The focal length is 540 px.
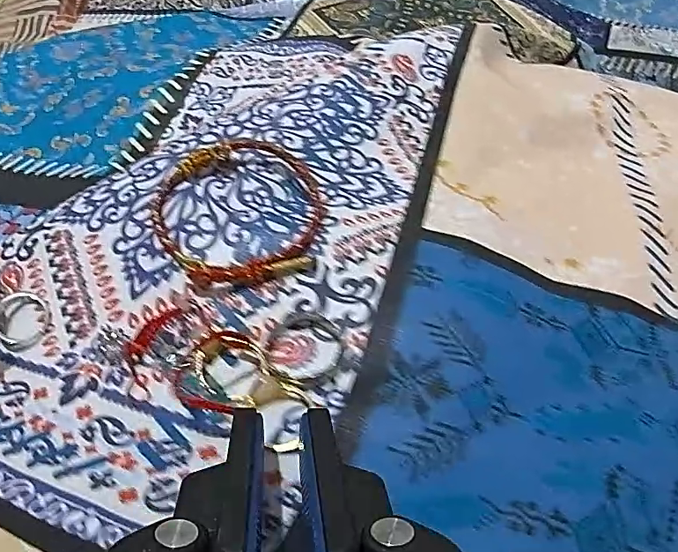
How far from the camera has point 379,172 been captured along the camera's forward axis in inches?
8.45

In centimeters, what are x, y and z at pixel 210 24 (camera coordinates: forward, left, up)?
(43.5, 10.8, 22.4)

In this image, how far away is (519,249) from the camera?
7.43 inches

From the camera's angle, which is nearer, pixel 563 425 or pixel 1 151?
pixel 563 425

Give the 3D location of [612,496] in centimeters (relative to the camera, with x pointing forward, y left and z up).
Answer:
(11.8, -7.1, -5.4)

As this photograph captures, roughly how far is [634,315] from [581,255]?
0.03 meters

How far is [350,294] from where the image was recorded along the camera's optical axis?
164mm

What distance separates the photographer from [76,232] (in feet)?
0.60

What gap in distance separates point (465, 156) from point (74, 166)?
216mm

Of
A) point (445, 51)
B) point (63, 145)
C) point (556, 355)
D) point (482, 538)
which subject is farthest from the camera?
point (63, 145)

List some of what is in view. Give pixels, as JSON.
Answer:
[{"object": "bangle", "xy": [239, 207]}]

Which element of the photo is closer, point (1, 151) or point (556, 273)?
point (556, 273)

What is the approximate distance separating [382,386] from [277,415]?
2.9 cm

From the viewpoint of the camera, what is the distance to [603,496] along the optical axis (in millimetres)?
118

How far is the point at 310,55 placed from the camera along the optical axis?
1.045 feet

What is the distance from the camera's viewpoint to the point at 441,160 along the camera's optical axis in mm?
226

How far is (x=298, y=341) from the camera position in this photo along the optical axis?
0.15 m

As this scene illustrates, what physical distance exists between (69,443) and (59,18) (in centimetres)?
106.9
